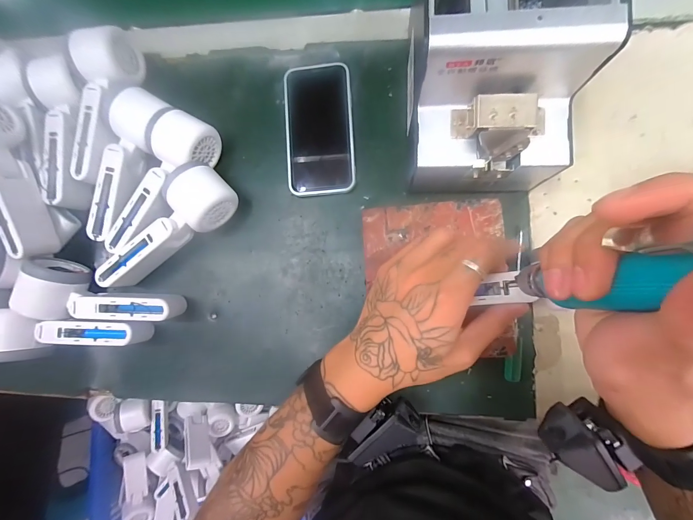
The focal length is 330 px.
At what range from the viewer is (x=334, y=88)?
35.6 centimetres

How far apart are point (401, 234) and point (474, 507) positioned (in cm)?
29.6

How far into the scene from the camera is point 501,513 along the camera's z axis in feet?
1.092

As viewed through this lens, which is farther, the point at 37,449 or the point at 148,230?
the point at 37,449

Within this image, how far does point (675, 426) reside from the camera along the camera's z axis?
0.579ft

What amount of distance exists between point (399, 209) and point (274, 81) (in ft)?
0.693

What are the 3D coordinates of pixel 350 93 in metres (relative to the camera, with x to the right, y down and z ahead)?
(0.004, -0.185, 0.362)

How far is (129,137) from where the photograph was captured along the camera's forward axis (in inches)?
13.62

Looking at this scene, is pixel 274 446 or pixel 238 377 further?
pixel 238 377

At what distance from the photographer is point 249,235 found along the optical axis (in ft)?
1.204

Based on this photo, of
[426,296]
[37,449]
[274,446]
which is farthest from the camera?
[37,449]

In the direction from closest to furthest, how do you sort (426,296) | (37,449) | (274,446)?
(426,296) → (274,446) → (37,449)

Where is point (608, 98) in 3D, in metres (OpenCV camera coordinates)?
(0.268, -0.165, 0.332)

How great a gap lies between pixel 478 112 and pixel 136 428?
769 millimetres

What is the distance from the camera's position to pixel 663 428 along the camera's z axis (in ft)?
0.582

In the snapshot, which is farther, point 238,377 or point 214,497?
point 238,377

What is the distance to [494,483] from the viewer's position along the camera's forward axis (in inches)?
15.08

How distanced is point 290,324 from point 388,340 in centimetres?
14.5

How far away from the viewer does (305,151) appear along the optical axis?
14.07 inches

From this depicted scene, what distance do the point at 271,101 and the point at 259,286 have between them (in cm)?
20.9

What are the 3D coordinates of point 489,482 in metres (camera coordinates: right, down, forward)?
(0.167, 0.260, 0.381)

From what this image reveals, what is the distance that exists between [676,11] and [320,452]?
1.807 feet

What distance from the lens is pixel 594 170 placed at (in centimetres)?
33.0
